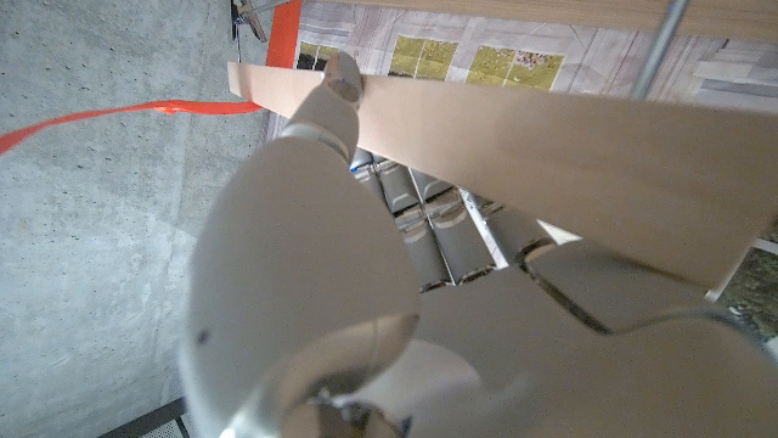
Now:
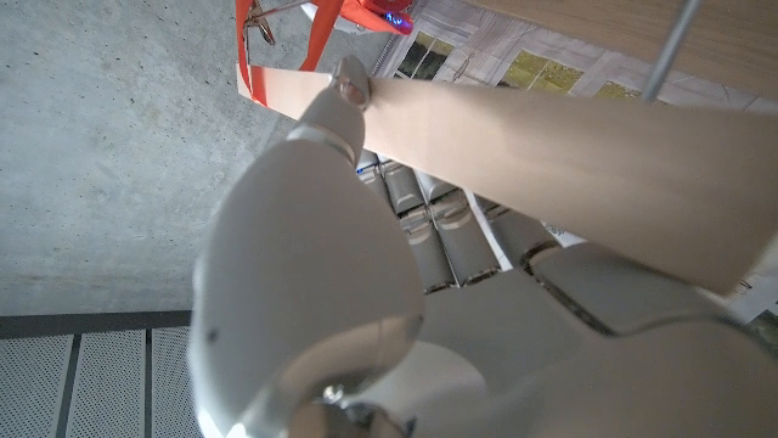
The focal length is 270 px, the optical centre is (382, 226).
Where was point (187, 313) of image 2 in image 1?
[155, 412]
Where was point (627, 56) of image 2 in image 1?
[489, 18]
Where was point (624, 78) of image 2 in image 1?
[491, 39]
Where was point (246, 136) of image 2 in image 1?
[152, 207]
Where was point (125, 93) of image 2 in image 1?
out of view
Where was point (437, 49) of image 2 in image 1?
[323, 55]
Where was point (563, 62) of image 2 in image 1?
[437, 38]
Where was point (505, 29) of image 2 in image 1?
[378, 20]
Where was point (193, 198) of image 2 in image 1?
[114, 294]
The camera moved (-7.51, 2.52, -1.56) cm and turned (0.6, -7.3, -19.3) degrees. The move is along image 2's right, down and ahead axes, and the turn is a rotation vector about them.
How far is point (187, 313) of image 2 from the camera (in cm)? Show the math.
Match in image 1: (155, 412)
Lens distortion: small, but non-square pixels can throw off triangulation
Estimated depth ≈ 128.4 cm
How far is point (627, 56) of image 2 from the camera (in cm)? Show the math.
Match in image 1: (489, 18)
Lens distortion: small, but non-square pixels can throw off triangulation
Estimated depth ≈ 48.2 cm
